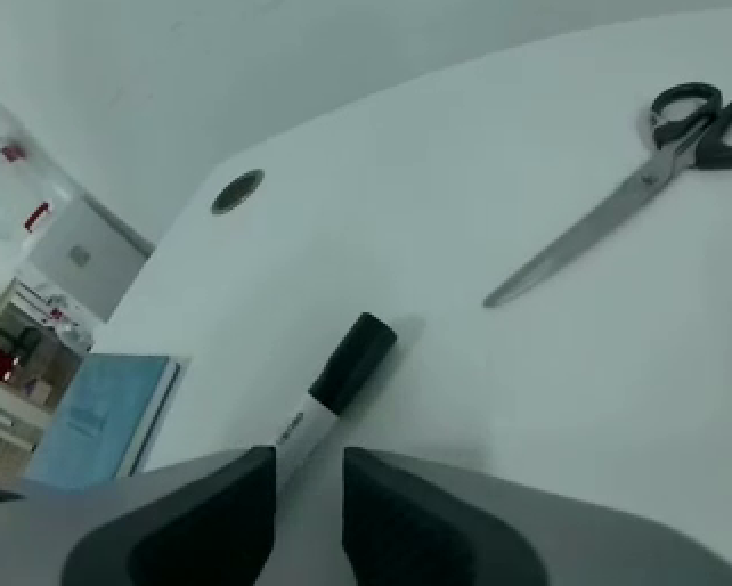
Can you tell if the spot at column 30, row 254 is closer to the camera than the spot at column 393, row 470? Yes or no? No
Report the depth value at the spot at column 304, row 263. Roughly is fine. Write numbers in words. Twenty-one centimetres
From this vantage point, how far off is the spot at column 313, row 44? Roughly is fine. Write numbers in words. Forty-six centimetres
Along the optical axis, what's the offset from the spot at column 236, row 422 to the spot at column 37, row 365? Roughly is fine. Write numbers in words. Two hundred twenty-two centimetres
What is the depth value of the spot at column 14, row 350? Roughly is fine. Write numbers in words. Two hundred sixty-six centimetres
